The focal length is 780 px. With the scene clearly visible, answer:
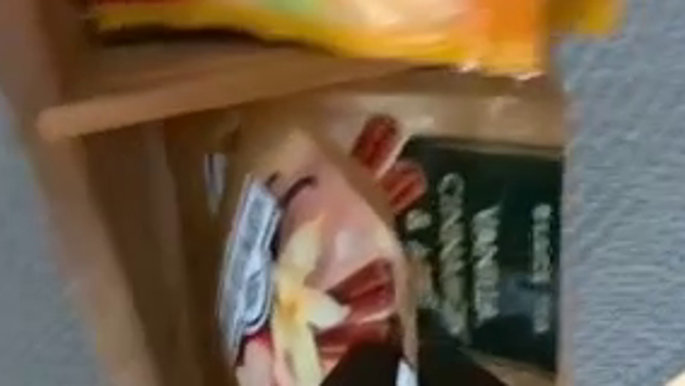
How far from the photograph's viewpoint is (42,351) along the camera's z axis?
0.586 ft

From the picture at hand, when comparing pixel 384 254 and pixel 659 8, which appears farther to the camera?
pixel 659 8

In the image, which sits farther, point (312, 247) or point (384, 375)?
point (312, 247)

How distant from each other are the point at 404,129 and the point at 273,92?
2.0 centimetres

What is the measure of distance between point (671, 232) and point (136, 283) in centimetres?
12.8

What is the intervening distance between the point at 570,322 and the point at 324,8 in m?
0.123

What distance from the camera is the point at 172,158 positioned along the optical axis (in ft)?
0.428

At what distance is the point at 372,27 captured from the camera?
0.100 m

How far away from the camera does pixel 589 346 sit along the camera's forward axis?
0.648 ft

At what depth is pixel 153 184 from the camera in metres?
0.126

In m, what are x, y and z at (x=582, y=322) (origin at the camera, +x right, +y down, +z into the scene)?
(0.059, 0.032, 0.194)

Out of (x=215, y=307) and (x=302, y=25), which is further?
(x=215, y=307)

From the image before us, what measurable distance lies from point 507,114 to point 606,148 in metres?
0.067

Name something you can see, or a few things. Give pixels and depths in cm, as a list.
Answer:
- white sachet [307, 281]: 11.7 cm

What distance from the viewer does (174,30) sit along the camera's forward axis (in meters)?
0.120

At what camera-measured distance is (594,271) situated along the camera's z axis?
7.40 inches

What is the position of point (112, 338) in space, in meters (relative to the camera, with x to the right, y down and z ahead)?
(-0.037, 0.023, 0.122)

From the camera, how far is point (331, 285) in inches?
4.48
